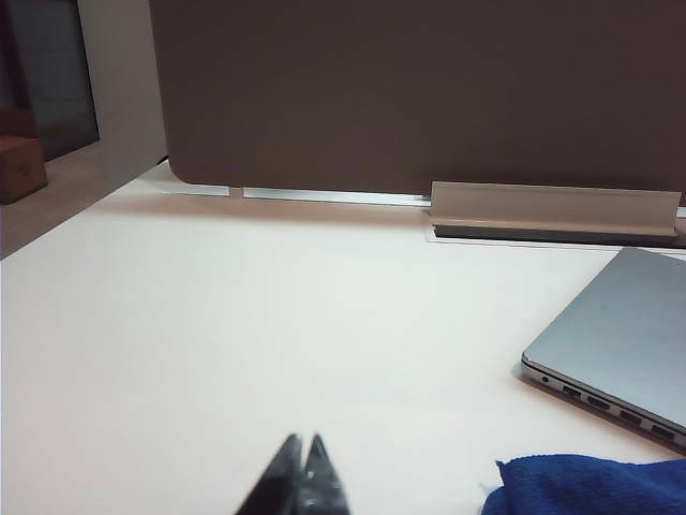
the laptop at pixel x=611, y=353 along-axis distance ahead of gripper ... 251 mm
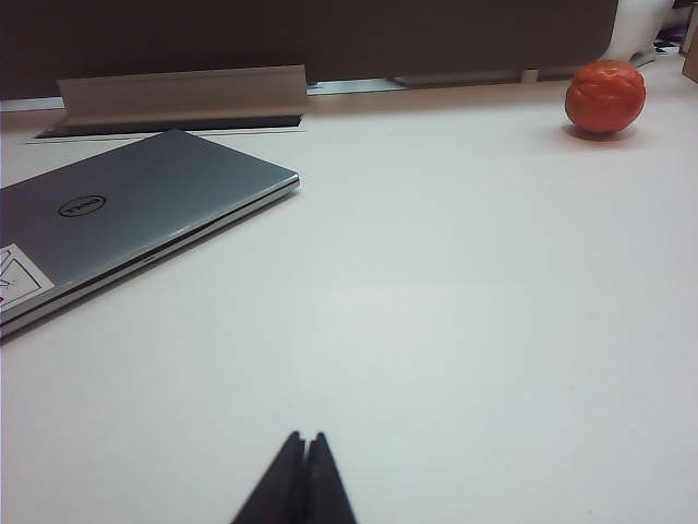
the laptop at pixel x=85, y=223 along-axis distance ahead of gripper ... 307 mm
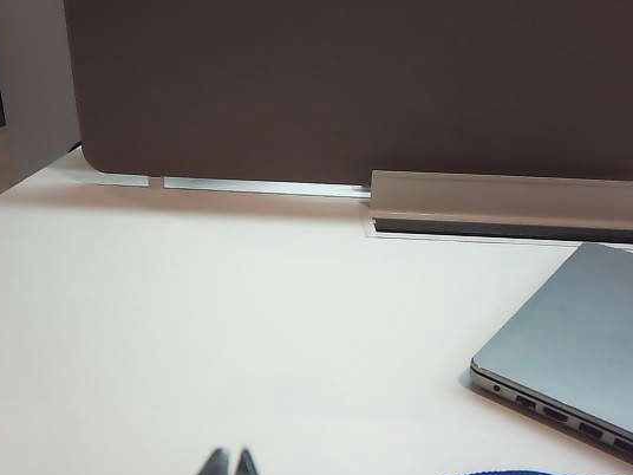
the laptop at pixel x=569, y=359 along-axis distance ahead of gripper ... 251 mm
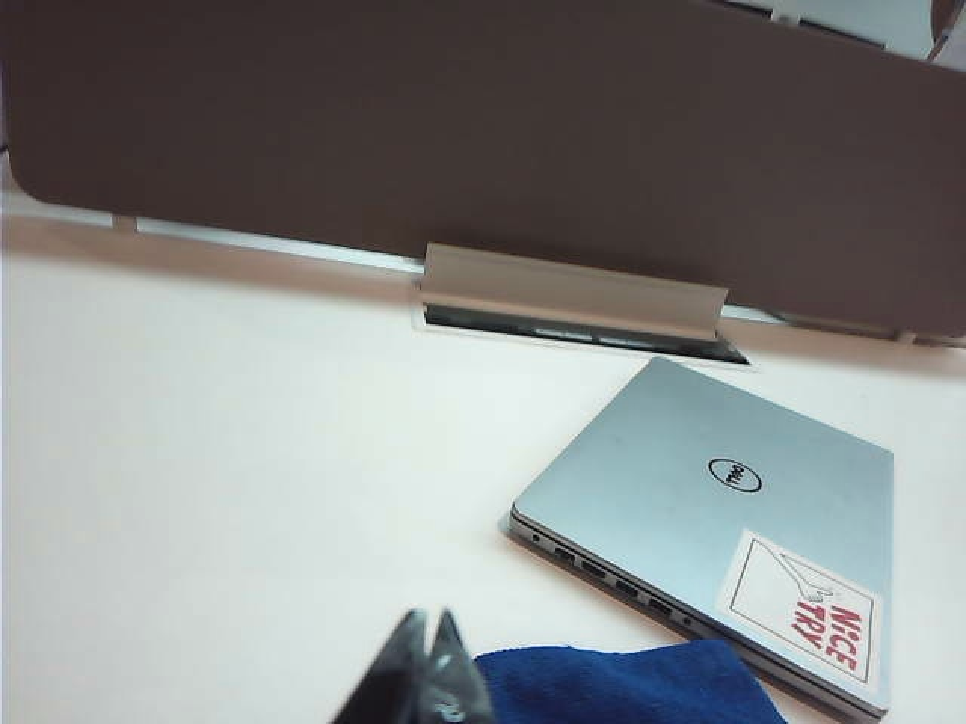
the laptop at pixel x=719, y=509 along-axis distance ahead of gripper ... 308 mm
